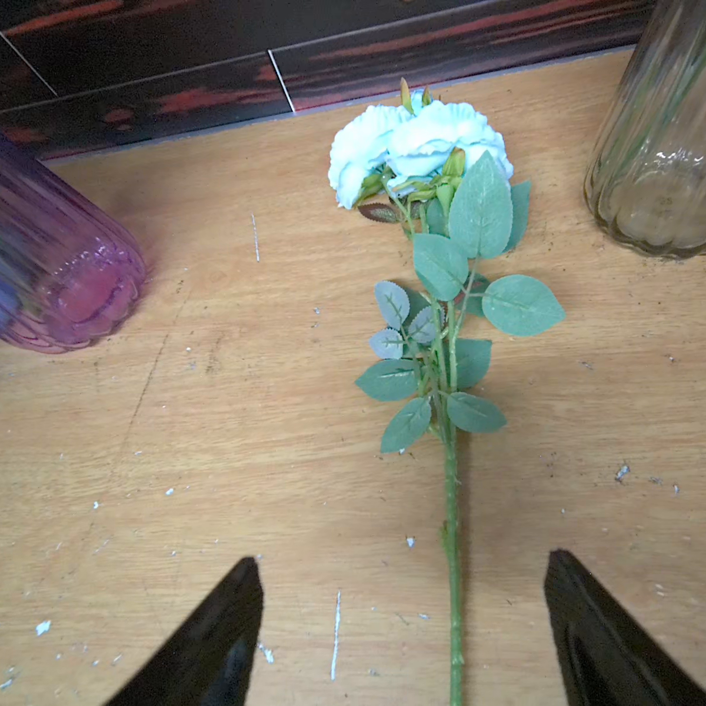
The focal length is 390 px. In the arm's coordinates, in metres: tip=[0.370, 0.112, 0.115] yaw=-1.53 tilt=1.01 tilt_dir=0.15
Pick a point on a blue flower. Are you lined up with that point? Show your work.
Blue flower: at (420, 146)
Where the gripper would land, going straight down: (435, 589)
Gap right in the picture ≈ 0.007 m (as if seen from straight overhead; perspective puts the point's pixel left of the landing spot)
Gap up in the picture ≈ 0.206 m
Picture right, in the arm's axes = (cos(yaw), sin(yaw)) = (cos(-1.53), sin(-1.53)) = (0.041, -0.999)
Picture up, in the arm's axes = (-sin(yaw), cos(yaw)) = (0.999, 0.041)
Move = gap right * picture right + gap up * picture up = 0.007 * (0.041, -0.999) + 0.206 * (0.999, 0.041) = (0.206, 0.001) m
Goal = tip + move = (0.370, 0.112) + (0.206, 0.001) = (0.576, 0.113) m
Distance to move = sqrt(0.206^2 + 0.001^2) = 0.206 m
Lined up (within 0.02 m)? 0.206 >= 0.02, so no
